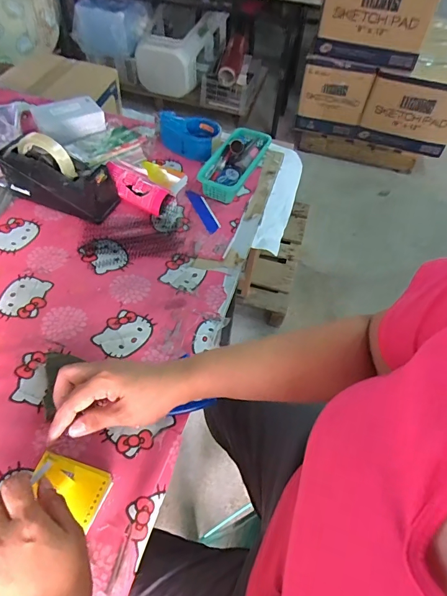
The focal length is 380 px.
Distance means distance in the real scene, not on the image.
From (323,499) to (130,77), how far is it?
2.449 meters

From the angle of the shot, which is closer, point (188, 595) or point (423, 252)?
point (188, 595)

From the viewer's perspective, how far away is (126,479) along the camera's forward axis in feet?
1.484

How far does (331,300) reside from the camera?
152.9 centimetres

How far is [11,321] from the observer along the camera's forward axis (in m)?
0.572

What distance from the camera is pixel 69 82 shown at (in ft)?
3.776

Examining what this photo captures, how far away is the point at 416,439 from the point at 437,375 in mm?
39

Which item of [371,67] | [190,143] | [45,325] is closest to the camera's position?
[45,325]

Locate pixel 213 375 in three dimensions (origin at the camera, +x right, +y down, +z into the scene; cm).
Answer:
(-1.0, 8.0, 38.7)

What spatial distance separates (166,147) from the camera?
0.849 m

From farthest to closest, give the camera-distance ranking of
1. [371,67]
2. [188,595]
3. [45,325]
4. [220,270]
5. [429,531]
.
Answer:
[371,67] > [220,270] > [45,325] > [188,595] > [429,531]

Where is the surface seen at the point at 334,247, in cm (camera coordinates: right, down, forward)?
(49.7, -22.6, 168.3)

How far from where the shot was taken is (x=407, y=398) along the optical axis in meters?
0.233

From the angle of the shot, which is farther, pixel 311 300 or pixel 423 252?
pixel 423 252

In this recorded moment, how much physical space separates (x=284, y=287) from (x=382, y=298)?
45.1 cm

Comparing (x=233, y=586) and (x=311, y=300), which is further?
(x=311, y=300)

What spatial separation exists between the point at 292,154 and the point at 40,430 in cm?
129.3

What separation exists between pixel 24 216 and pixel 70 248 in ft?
0.417

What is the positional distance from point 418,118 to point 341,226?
0.679 m

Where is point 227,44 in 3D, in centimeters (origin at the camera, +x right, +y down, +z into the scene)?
(2.3, -144.4, 214.8)

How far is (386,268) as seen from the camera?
1634 millimetres

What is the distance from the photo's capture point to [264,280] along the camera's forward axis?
1435mm

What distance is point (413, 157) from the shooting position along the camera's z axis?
2.009m
